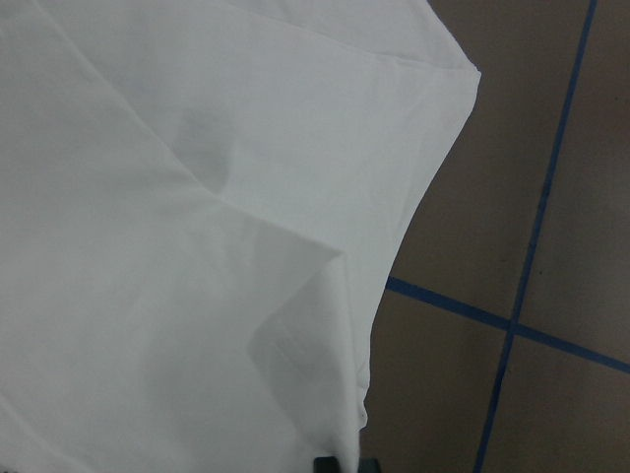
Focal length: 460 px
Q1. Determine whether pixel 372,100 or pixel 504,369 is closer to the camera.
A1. Pixel 372,100

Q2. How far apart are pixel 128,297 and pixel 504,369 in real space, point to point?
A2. Around 32.3 centimeters

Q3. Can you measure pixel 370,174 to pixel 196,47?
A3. Around 13.7 centimeters

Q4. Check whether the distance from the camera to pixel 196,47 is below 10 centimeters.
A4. No

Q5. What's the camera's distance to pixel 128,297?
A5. Around 24.2 centimeters

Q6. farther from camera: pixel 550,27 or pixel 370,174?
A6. Pixel 550,27

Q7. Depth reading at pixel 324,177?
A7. Around 30.0 centimeters

